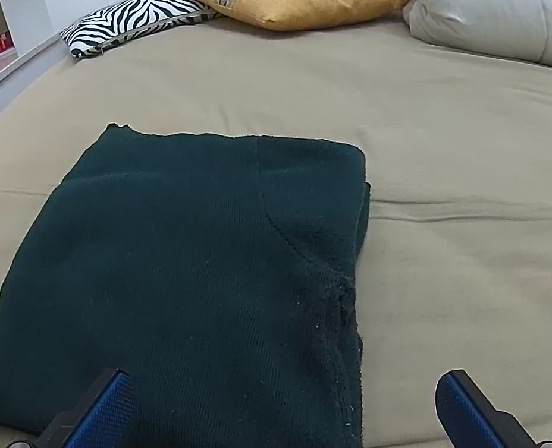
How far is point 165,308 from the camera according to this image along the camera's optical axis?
0.233 m

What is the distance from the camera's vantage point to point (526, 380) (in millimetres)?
181

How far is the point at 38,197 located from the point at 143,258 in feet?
0.691

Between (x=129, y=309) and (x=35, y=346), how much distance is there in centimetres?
8.3

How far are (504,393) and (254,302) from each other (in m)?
0.173

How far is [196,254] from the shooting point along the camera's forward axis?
26.2 centimetres

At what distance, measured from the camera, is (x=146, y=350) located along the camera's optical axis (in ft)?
0.696

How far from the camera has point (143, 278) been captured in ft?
0.821

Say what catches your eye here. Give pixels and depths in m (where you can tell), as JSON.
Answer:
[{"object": "beige bed", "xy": [533, 244]}, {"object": "dark green knitted garment", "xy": [206, 297], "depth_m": 0.236}]

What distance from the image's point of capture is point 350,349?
0.678 ft

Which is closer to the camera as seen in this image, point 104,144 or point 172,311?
point 172,311

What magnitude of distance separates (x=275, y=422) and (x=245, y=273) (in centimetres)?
10.4

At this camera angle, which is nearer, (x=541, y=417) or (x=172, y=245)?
(x=541, y=417)

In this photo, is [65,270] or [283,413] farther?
[65,270]

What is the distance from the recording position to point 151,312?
0.761ft

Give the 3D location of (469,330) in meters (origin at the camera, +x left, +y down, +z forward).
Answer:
(-0.128, 0.067, 0.212)

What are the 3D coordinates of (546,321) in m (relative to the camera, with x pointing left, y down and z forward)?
(-0.194, 0.063, 0.206)

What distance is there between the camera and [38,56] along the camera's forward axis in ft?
4.664
